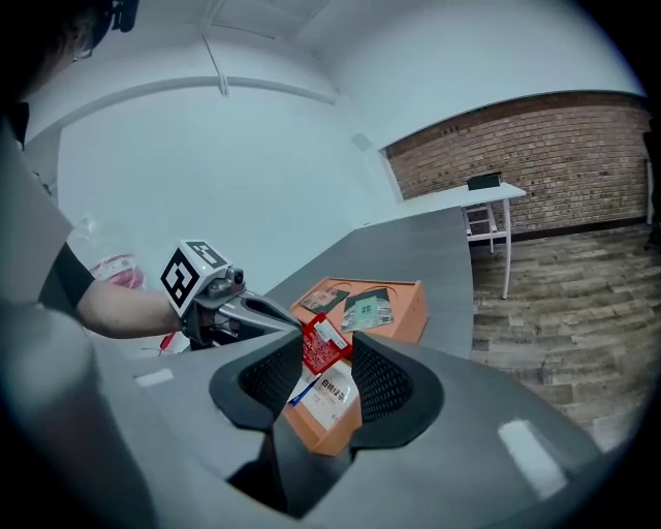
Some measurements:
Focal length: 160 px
Q: What's the depth of the surface at x=240, y=339 in this frame?
A: 15 cm
Q: From the camera's point of view, is the surface at x=404, y=186 more than 100 cm away?
A: yep
Q: Pick the nearer of the white packet @ x=331, y=399 and the surface at x=212, y=293.
A: the surface at x=212, y=293
